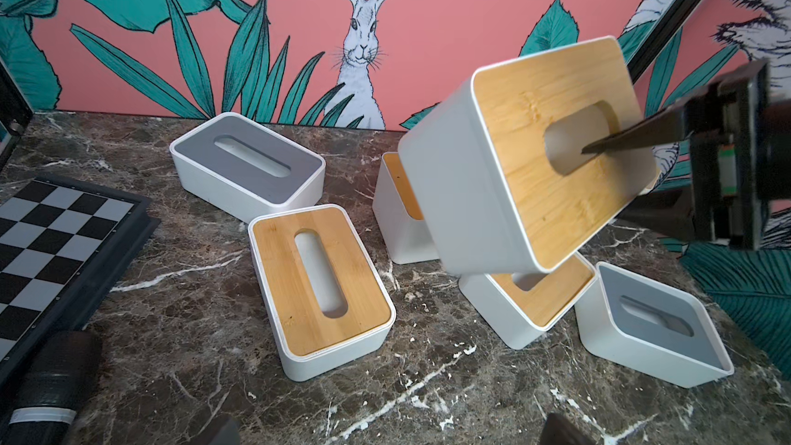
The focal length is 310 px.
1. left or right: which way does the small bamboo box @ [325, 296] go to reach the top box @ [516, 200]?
Right
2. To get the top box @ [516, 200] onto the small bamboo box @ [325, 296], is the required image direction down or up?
Down
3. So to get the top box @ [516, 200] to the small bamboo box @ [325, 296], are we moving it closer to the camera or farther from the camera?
Farther
